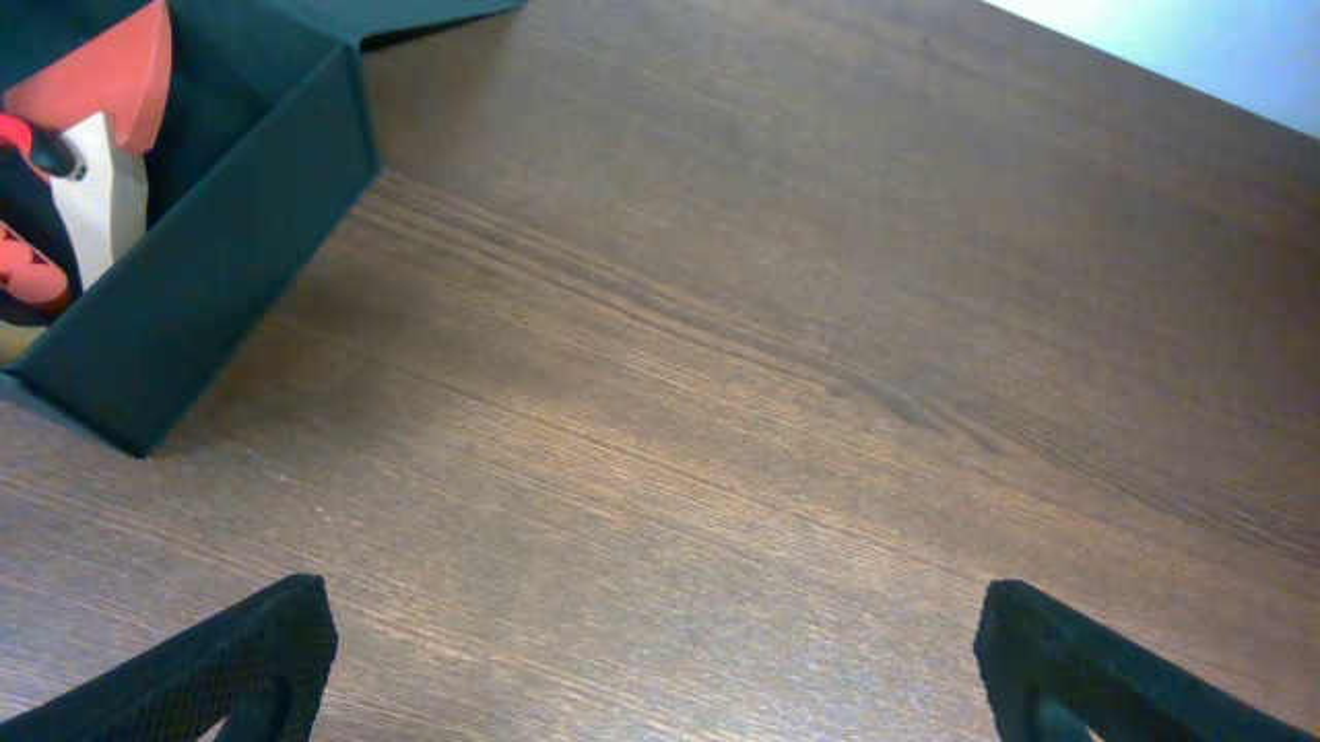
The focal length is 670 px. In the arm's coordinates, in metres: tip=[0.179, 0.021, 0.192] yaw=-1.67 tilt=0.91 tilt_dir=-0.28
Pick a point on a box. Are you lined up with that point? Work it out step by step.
Box: pixel (262, 161)
Where the gripper would land if lowered vertically: (542, 670)
Gap right in the image ≈ -0.132 m
Gap up in the image ≈ 0.181 m
Image right, in the arm's axes = (cos(yaw), sin(yaw)) = (cos(-1.67), sin(-1.67)) = (-0.099, -0.995)
Image up, in the arm's axes = (-sin(yaw), cos(yaw)) = (0.995, -0.099)
Move = gap right × image right + gap up × image up = -0.132 × (-0.099, -0.995) + 0.181 × (0.995, -0.099) = (0.193, 0.113) m
Goal = tip + move = (0.179, 0.021) + (0.193, 0.113) = (0.372, 0.134) m
Length of the move = √(0.193² + 0.113²) = 0.224 m
Lined up (within 0.02 m)? 0.224 ≥ 0.02, so no
